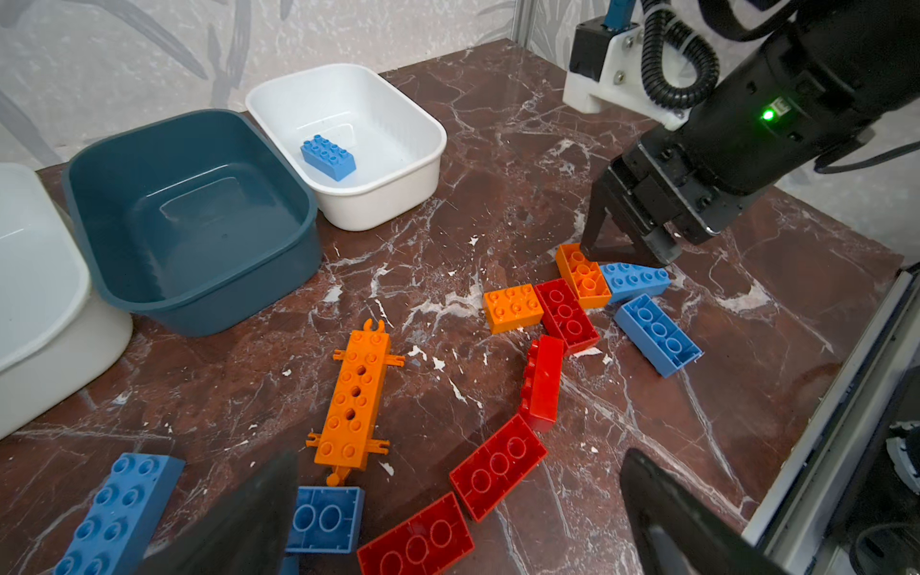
If a bug swapped left and right in a detector, which object would it wrongly call the right one, the red lego located at 506,458 or the studs-up blue brick located at 113,534?

the studs-up blue brick

In photo terms, if a rope tied to the studs-up blue brick located at 113,534 is pulled leftwards, does the studs-up blue brick located at 113,534 move away from the centre or toward the centre?

away from the centre

